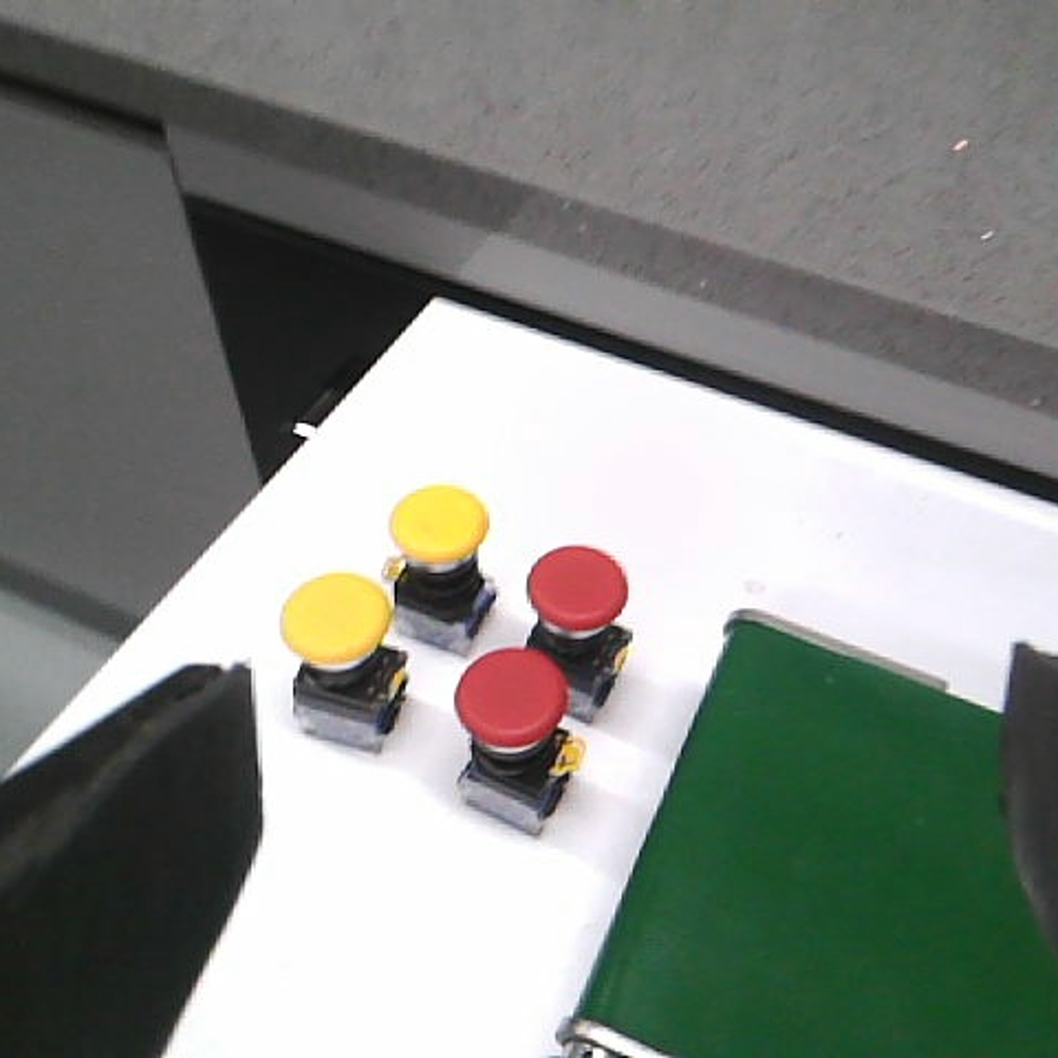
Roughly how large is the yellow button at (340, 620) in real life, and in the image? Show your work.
Real size ~ 3.6 cm
Edge pixels: (283, 620), (389, 620)
Size in pixels = 389 - 283 = 106 px
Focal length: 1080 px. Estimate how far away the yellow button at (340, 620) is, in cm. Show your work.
Distance from the camera = focal length * real size / size in pixels = 1080 * 3.6 / 106 = 36.7 cm
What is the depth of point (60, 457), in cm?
97.1
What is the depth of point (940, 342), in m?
0.500
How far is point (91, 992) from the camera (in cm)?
7.2
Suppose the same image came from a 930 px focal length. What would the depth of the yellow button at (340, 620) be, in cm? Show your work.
Distance from the camera = focal length * real size / size in pixels = 930 * 3.6 / 106 = 31.6 cm
